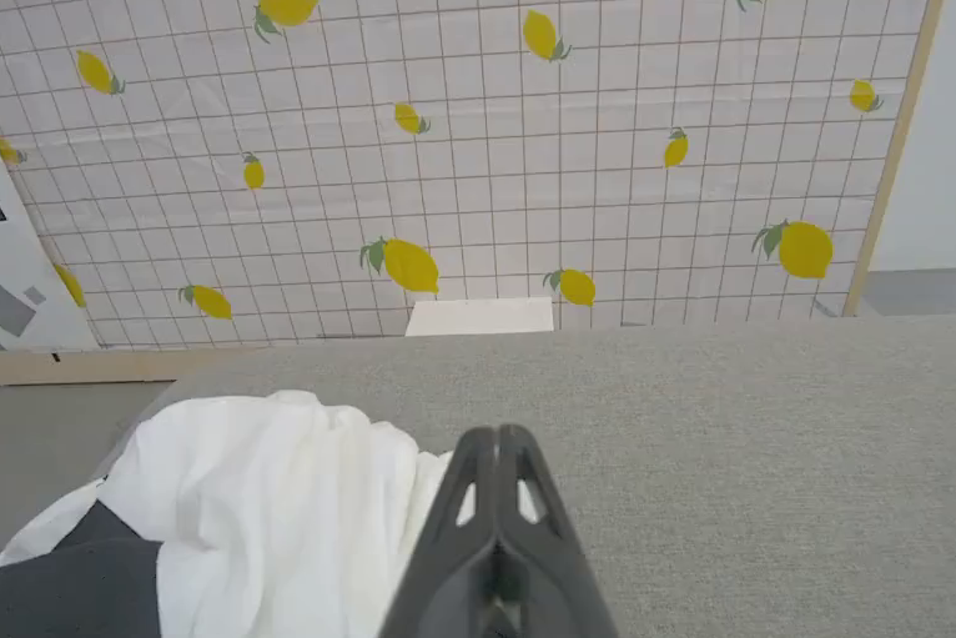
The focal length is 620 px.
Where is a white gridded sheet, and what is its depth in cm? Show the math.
Position in the image: (533, 189)
Edge pixels: (25, 161), (884, 161)
Size in the image = 884 - 25 = 859 px
Physical size ≈ 121.1 cm
Depth = focal length · physical size / size in the image = 620 · 121.1 / 859 = 87.4 cm
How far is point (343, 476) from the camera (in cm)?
24.1
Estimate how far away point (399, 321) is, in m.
1.01
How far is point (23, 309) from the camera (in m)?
1.03
